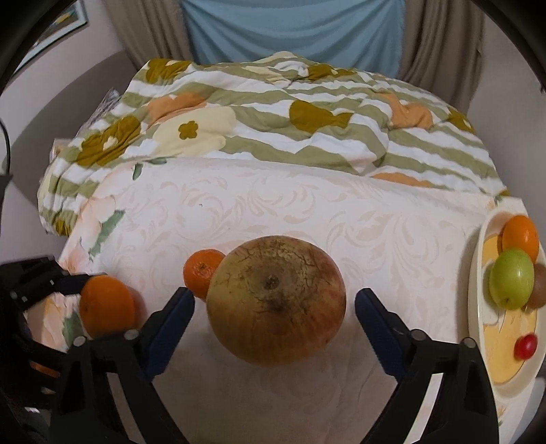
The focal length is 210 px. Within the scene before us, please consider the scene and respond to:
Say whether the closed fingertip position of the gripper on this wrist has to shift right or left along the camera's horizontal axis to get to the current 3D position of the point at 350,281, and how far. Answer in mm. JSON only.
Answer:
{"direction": "right", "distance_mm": 55}

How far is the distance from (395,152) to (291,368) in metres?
0.565

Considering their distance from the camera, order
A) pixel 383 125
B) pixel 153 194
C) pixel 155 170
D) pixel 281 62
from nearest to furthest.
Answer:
1. pixel 153 194
2. pixel 155 170
3. pixel 383 125
4. pixel 281 62

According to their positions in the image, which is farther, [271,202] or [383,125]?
[383,125]

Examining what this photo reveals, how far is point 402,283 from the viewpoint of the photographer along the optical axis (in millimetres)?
136

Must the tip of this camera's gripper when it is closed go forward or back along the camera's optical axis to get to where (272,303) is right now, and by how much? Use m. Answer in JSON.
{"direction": "back", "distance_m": 0.046}

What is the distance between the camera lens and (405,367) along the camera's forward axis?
5.2 cm

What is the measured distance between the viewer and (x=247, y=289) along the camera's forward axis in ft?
0.291

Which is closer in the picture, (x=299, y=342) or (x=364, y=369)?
(x=299, y=342)

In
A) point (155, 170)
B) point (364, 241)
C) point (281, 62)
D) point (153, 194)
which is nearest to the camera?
point (364, 241)

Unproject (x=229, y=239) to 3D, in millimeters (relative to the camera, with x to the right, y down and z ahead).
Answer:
(-36, 5, 169)

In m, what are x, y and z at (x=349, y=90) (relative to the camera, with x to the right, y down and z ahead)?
(0.284, -0.531, 0.609)

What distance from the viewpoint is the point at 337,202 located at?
176mm

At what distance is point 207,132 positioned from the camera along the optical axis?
53.3 centimetres

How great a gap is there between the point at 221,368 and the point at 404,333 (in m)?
0.118

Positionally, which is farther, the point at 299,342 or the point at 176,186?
the point at 176,186

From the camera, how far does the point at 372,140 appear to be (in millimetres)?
406

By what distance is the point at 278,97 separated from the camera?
0.546m

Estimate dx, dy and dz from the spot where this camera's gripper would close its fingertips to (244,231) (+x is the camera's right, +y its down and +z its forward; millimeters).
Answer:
(-25, -39, 42)

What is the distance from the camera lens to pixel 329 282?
8.9cm

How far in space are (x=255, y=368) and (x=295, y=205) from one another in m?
0.132

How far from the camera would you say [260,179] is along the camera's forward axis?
196 millimetres

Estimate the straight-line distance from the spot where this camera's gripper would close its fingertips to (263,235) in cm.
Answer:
5.3

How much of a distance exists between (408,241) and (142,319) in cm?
23.5

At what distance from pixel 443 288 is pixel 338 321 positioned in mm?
118

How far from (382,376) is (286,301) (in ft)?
0.338

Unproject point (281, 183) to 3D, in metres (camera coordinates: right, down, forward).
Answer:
(0.007, -0.047, 0.192)
